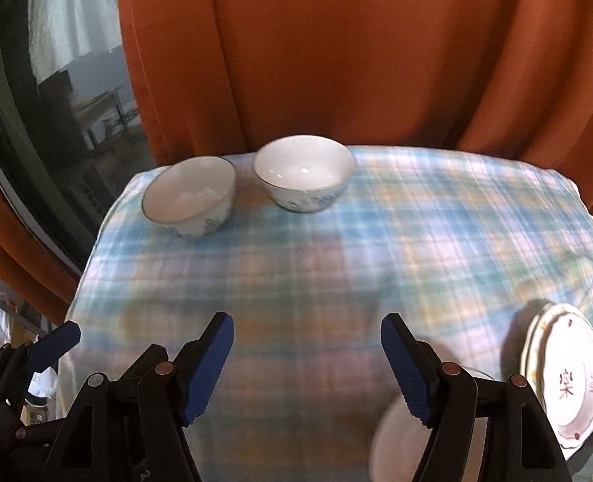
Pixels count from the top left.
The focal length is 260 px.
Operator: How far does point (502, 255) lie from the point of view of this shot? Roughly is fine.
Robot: approx. 0.28 meters
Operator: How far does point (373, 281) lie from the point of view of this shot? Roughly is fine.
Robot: approx. 0.27 meters
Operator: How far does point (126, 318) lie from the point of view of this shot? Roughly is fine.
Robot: approx. 0.24 meters
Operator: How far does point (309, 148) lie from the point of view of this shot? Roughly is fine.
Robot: approx. 0.34 meters
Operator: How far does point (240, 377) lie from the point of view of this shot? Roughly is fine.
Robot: approx. 0.21 meters
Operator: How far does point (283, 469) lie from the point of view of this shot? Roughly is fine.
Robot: approx. 0.15 meters
